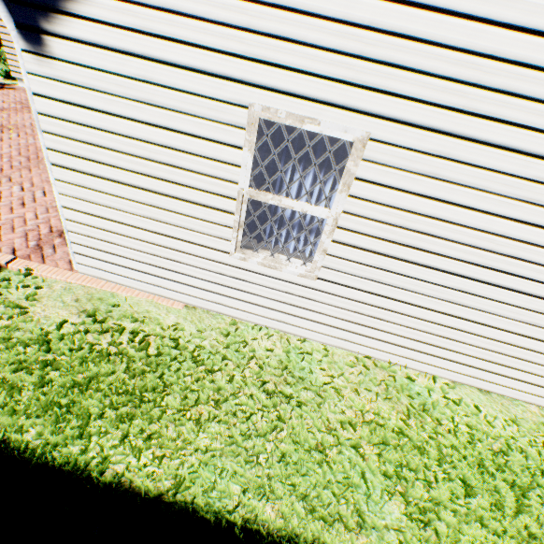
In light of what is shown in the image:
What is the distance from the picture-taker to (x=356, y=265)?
10.5ft

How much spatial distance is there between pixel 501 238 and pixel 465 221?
37 cm

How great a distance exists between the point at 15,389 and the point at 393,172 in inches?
152

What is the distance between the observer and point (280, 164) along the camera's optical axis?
121 inches

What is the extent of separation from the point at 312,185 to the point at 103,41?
2.17 meters

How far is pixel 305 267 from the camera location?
3.41 m

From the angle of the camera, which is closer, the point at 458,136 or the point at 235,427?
the point at 458,136

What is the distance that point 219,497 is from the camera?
2287mm

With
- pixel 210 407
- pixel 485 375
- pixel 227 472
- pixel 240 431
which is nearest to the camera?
pixel 227 472

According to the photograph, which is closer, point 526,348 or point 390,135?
point 390,135

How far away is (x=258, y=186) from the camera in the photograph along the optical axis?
324 cm

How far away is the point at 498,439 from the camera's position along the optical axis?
3361 mm

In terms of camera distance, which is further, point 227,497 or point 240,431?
point 240,431

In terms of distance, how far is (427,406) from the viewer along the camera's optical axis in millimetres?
3536

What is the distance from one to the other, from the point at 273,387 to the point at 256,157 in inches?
98.1

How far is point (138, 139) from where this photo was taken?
289 centimetres

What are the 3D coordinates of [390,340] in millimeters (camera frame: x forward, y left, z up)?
(3723, -1473, -857)

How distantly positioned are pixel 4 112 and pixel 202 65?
10506mm

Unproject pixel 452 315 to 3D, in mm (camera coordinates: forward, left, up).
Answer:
(3330, -2008, -484)

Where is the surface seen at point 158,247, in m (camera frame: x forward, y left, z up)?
(3.60, 1.37, 0.30)

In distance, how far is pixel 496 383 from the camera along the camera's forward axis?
3781 millimetres

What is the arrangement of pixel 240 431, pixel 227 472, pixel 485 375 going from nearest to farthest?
pixel 227 472, pixel 240 431, pixel 485 375

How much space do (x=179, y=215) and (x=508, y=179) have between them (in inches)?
120
